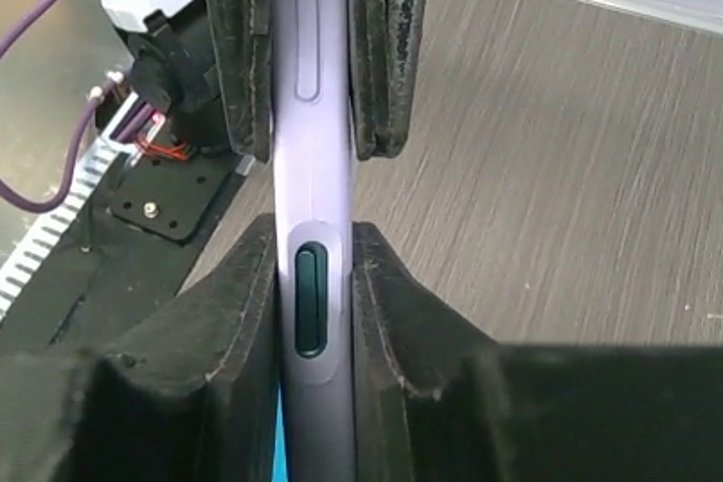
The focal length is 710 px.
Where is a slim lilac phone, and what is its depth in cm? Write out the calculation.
Location: (308, 45)
Edges: (275, 142), (350, 140)
Size in pixels = sqrt((350 - 275)^2 + (142 - 140)^2) = 75 px
Physical size ≈ 1.2 cm
Depth = focal length * physical size / size in pixels = 710 * 1.2 / 75 = 11.4 cm
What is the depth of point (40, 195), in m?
0.538
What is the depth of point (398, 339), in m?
0.083
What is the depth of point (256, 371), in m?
0.092
